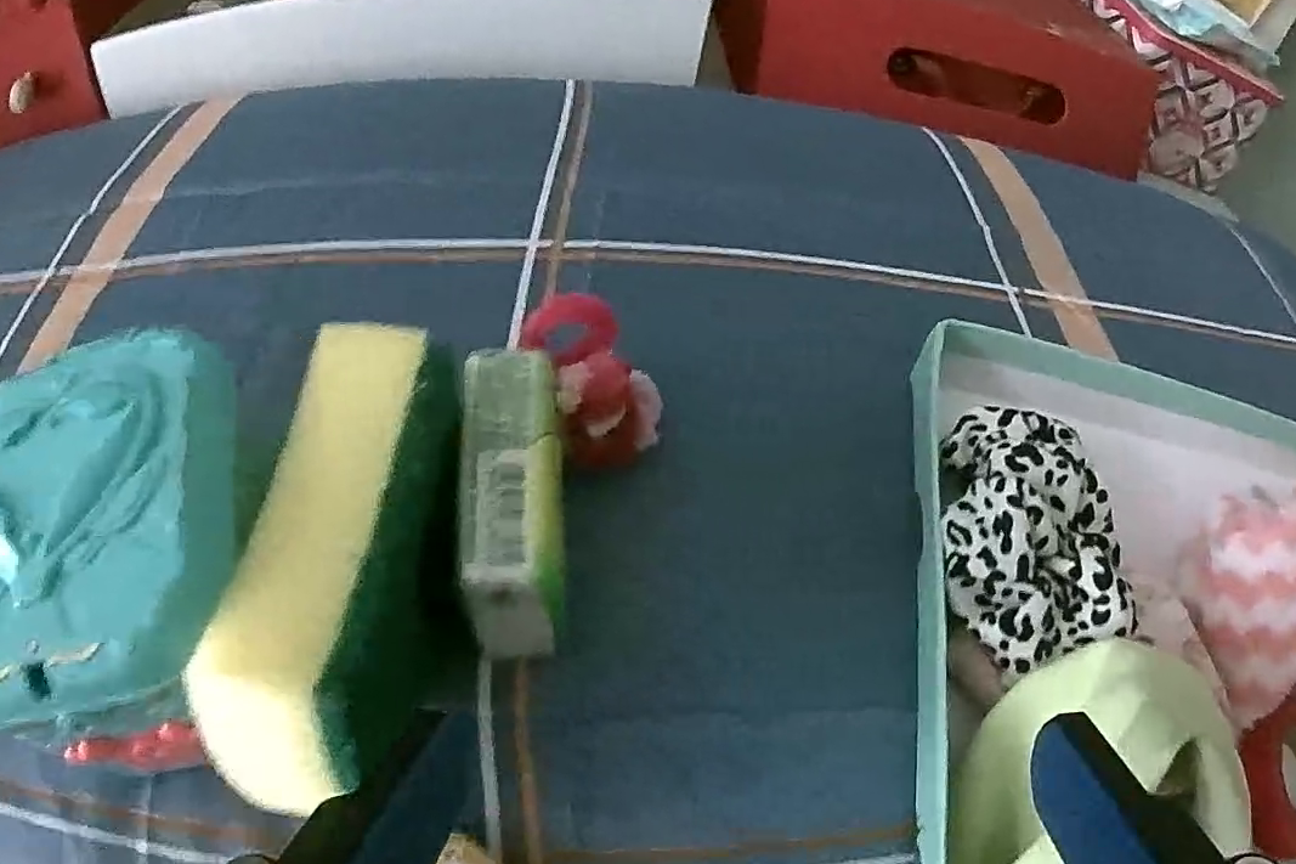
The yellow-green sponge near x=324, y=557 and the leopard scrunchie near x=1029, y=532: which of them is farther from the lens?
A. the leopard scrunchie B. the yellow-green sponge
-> A
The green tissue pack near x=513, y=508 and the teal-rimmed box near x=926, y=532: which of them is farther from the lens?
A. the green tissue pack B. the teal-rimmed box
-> B
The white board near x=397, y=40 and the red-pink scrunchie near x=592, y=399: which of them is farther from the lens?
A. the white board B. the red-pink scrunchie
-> A
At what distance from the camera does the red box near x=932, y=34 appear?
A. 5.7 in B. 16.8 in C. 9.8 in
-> B
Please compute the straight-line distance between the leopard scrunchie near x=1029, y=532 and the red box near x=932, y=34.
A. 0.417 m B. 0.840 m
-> A
